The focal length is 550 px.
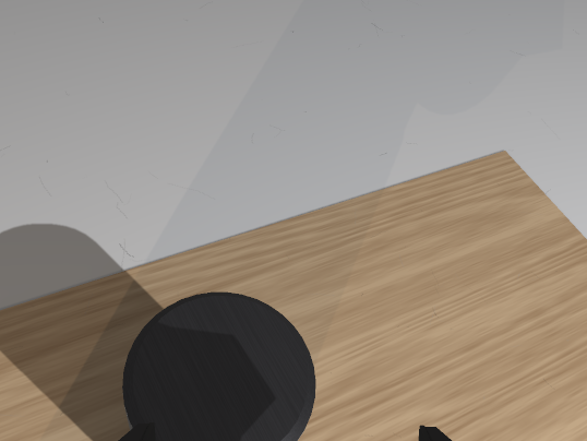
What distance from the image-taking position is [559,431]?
33.3 cm

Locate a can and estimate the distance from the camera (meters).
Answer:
(219,393), 0.200 meters

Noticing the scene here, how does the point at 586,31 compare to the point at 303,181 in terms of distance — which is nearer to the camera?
the point at 303,181

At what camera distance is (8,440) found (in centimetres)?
27.5

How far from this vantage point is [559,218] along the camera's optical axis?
17.41 inches

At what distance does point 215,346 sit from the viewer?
210mm

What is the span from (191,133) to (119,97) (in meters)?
0.07

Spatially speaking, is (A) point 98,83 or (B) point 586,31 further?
(B) point 586,31

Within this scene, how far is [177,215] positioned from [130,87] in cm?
13.7

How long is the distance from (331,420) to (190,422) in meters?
0.14

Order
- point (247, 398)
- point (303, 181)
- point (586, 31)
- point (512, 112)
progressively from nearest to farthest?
point (247, 398) → point (303, 181) → point (512, 112) → point (586, 31)

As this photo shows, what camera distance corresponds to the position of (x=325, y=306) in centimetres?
35.7

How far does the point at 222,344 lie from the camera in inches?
8.32

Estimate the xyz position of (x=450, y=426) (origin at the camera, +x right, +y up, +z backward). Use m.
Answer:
(0.092, -0.122, -0.323)

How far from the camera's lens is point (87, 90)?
43.9 centimetres

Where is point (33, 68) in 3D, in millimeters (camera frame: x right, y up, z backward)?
(-213, 125, -443)

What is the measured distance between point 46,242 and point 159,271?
0.08 meters

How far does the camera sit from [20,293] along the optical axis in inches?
12.81
